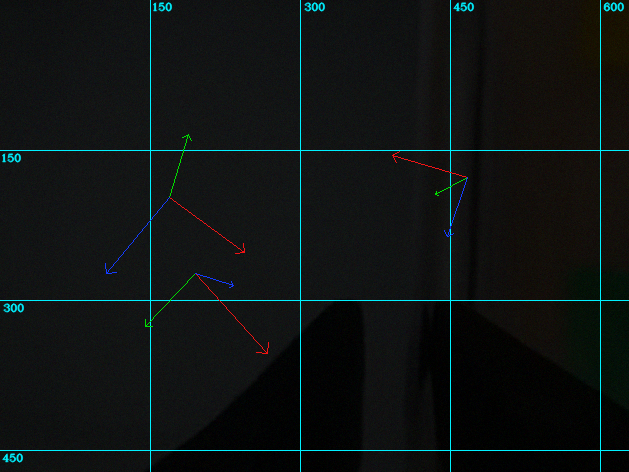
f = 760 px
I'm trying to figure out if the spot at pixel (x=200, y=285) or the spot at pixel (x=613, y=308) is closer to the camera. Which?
spot at pixel (x=200, y=285)
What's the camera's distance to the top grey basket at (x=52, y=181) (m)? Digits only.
0.221
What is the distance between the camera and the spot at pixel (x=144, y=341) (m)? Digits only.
0.210
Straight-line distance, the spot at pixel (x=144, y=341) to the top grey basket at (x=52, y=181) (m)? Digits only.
0.054
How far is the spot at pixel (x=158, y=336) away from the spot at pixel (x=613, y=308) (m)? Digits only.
0.208
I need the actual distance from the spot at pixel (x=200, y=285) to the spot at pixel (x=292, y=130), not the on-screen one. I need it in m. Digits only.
0.048
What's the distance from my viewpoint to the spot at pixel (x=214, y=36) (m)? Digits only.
0.198
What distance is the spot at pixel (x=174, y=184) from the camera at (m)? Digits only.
0.205
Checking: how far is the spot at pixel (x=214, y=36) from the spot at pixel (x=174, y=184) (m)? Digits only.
0.041
